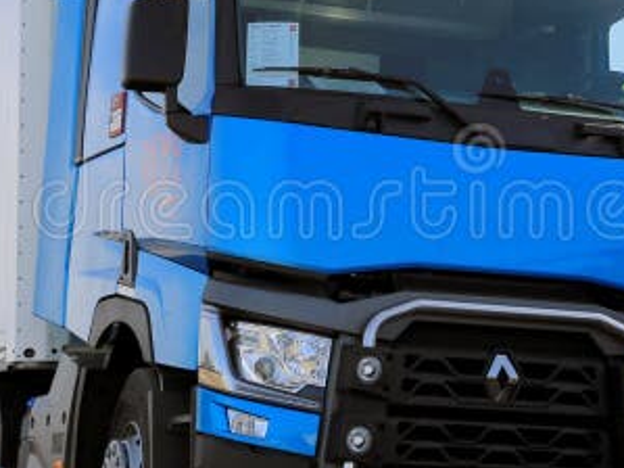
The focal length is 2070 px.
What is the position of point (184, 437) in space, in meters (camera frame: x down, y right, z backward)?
(0.87, -0.55, -8.93)

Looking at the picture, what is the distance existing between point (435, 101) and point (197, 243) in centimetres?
116

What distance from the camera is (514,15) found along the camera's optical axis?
914 centimetres

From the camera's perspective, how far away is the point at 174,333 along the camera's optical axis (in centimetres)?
878

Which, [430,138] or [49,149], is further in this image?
[49,149]

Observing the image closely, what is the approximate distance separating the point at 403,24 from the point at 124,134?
1.60m

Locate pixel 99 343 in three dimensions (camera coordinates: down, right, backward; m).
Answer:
(0.52, -1.01, -9.89)

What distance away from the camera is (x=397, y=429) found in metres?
8.52

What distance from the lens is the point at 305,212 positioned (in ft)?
27.7

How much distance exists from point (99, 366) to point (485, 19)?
2.52 m

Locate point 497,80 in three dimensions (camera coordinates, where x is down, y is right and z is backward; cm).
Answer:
(-66, 80, -893)

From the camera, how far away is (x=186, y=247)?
8.79 metres

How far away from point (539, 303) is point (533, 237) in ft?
0.93

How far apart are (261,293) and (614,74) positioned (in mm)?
1959

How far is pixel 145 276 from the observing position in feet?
30.2

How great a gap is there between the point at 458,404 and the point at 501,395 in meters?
0.19

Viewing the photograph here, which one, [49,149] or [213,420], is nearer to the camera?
[213,420]

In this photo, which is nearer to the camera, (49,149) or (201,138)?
(201,138)

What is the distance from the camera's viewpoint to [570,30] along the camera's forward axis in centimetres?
917

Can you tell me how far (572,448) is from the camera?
881cm

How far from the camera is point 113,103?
10044mm
